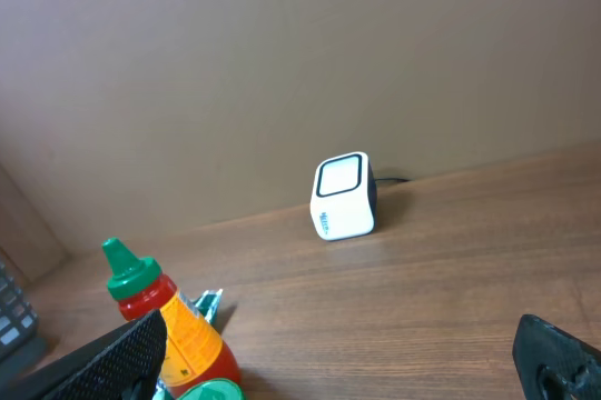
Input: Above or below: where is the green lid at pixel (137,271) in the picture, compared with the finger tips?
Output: Above.
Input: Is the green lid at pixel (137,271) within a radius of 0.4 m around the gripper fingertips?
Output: Yes.
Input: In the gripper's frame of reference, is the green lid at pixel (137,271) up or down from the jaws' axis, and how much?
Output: 0.100 m down.
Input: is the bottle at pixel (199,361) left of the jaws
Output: Yes.
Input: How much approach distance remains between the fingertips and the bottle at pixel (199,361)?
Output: Approximately 0.150 m.
